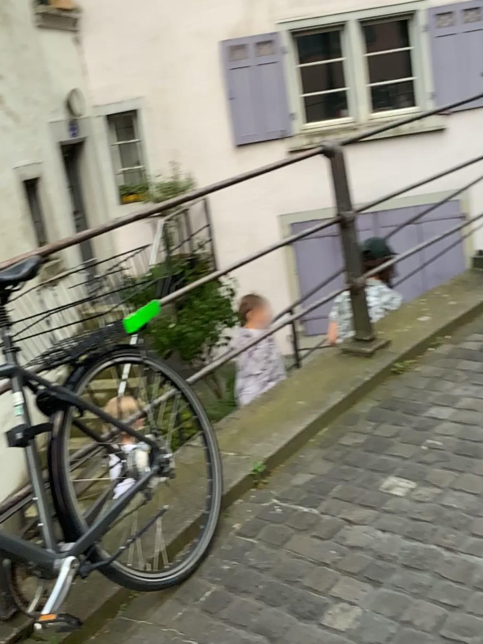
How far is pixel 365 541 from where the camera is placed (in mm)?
2523

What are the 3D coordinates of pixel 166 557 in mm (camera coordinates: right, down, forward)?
(-220, 692, 2548)

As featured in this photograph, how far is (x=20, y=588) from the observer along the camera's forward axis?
230 cm

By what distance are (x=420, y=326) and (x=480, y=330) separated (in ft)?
0.88

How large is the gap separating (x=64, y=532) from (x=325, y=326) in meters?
2.35

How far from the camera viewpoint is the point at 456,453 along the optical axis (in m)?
2.92

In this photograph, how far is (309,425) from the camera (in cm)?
324

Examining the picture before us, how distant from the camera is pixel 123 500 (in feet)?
7.78

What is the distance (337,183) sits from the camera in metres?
3.61

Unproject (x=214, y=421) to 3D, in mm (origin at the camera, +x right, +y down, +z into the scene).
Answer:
(-103, 384, 3303)

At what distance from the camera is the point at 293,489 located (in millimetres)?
2844

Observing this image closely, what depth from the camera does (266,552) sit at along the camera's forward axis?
2537 millimetres

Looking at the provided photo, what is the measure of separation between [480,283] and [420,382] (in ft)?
3.92

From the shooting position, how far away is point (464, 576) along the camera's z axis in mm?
2304

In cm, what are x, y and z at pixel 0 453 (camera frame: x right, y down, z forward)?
(-64, 35, 229)
